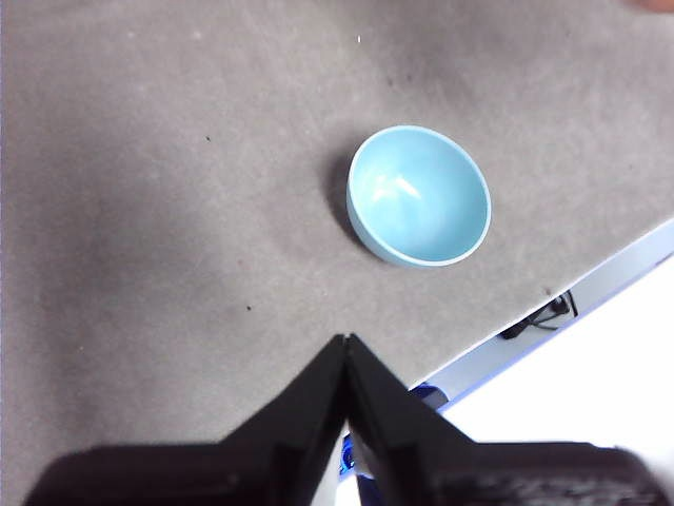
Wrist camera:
the bowl @ 419,194 distance to camera: 16.8 inches
depth reading for the point at 472,319: 16.2 inches
distance camera to the point at 447,183: 16.3 inches
farther one between the point at 5,306 and the point at 341,74: the point at 341,74
the point at 396,392 vs the point at 96,20 farther: the point at 96,20
distance from camera to the point at 212,182: 15.2 inches
the point at 396,392 → the bowl @ 419,194 length: 13.6 inches
